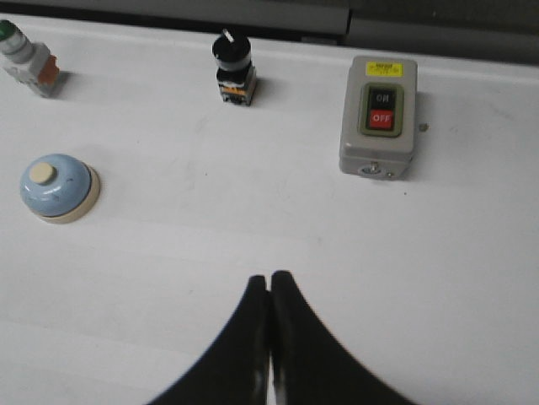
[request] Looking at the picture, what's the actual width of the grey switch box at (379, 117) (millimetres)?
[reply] 57mm
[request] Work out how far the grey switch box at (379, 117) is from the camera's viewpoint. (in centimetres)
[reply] 34.1cm
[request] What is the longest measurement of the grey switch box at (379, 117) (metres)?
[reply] 0.106m
